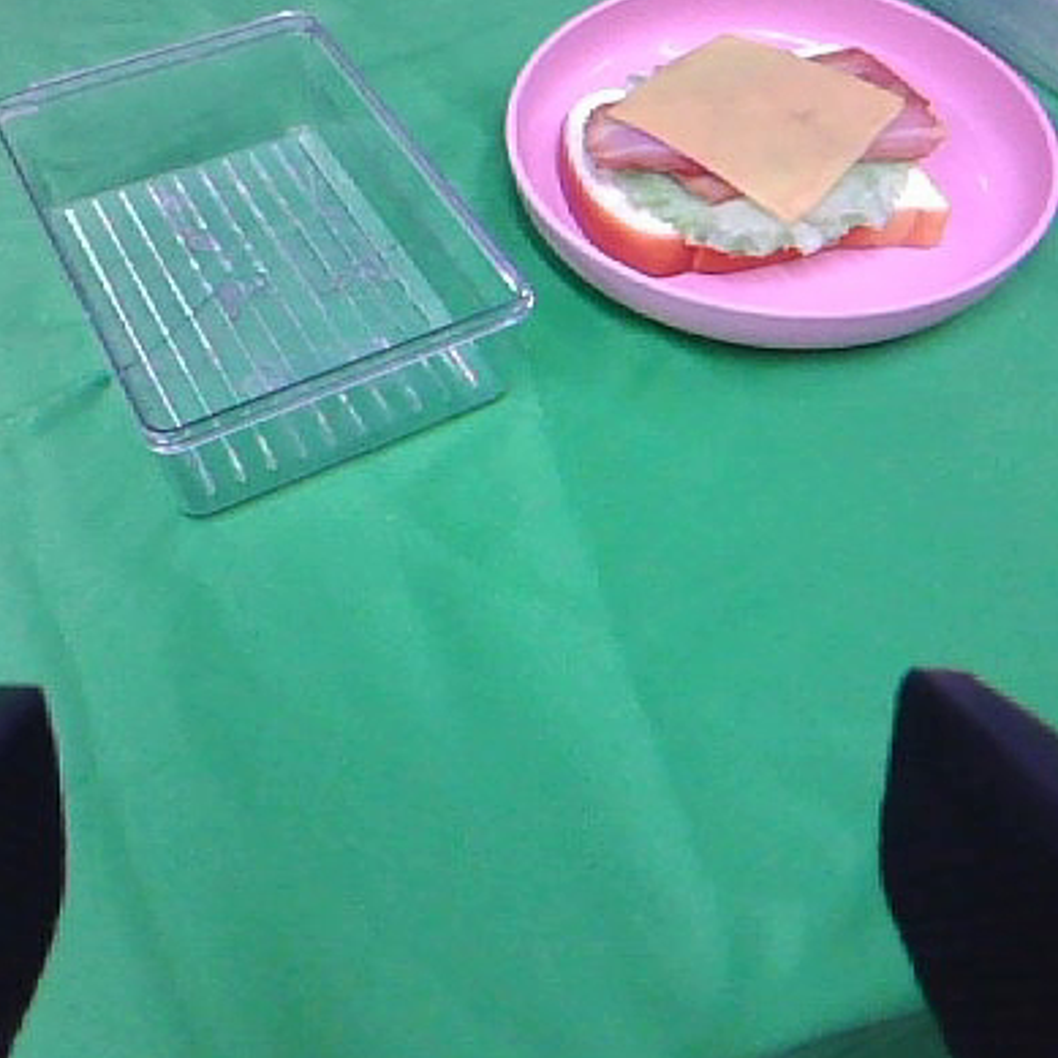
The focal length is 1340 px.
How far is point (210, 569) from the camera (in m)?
0.42
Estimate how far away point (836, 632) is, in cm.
41.1
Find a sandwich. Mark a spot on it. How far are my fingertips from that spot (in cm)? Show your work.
Where the fingertips would meet: at (467, 771), depth ≈ 12.1 cm
Sandwich: at (754, 153), depth ≈ 49.8 cm
Forward = object depth − fingertip depth = 49.8 − 12.1 = 37.7 cm
Right of the fingertips ≈ 10.6 cm
Down from the fingertips ≈ -13.0 cm
Distance = √(forward² + right² + down²) = √(37.7² + 10.6² + (-13.0)²) = 41.3 cm
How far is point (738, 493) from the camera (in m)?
0.44
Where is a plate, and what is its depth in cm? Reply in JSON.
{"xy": [996, 164], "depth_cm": 53.3}
